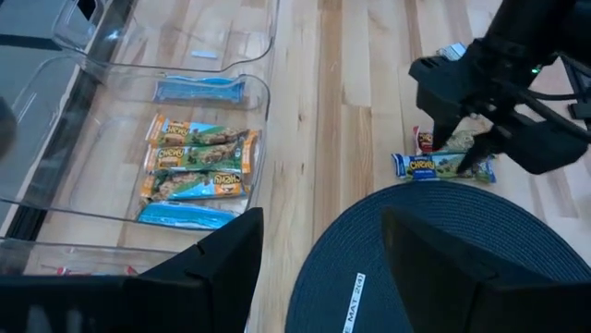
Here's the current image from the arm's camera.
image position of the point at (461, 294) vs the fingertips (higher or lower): lower
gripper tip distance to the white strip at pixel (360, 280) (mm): 265
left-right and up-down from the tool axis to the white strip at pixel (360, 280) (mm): 62 to the right; 181 down
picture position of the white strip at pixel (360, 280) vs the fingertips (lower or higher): lower
